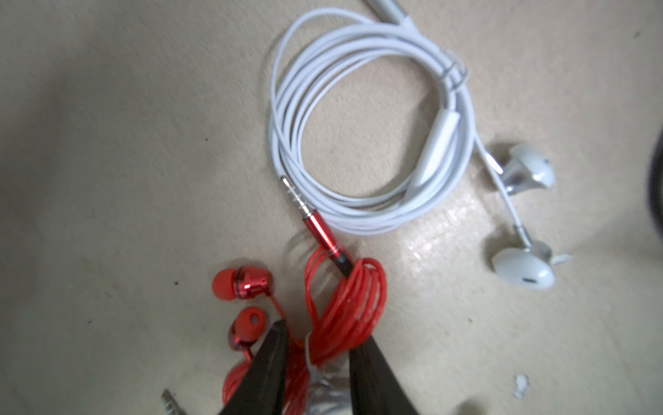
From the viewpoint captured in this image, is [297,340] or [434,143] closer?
[434,143]

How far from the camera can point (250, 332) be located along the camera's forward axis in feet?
0.310

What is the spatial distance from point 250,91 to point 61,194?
9.2cm

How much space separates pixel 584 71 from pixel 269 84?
10.5 cm

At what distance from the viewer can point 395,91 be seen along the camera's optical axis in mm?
82

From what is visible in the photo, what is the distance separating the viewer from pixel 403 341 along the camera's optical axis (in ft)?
0.312

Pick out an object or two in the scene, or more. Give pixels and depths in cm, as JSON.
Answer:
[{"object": "red earphones", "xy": [353, 305], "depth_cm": 7.6}, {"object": "white earphones", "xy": [439, 144], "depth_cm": 7.5}, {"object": "beige floor", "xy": [107, 180], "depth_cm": 9.5}]

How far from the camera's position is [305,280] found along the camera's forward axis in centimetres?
9.2

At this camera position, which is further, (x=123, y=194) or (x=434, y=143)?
(x=123, y=194)

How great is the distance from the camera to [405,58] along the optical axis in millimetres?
80

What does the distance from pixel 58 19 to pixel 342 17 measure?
106mm

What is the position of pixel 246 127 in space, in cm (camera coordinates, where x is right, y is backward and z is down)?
(-2.8, -8.7, -2.6)

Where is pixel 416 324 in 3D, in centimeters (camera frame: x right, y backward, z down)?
(3.9, -9.4, 4.6)

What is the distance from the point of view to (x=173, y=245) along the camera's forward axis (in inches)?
3.82

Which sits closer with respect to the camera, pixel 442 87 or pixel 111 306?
pixel 442 87

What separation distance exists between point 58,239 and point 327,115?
12.6cm

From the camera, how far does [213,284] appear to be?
0.308ft

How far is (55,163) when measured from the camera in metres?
0.096
